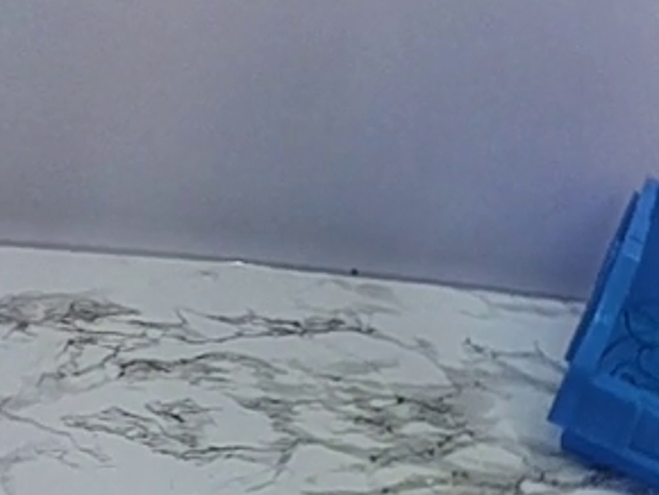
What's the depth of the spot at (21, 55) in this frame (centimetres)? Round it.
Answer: approximately 43 cm
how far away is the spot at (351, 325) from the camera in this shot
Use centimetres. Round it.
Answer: approximately 46 cm
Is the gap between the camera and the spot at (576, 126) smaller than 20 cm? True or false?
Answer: false
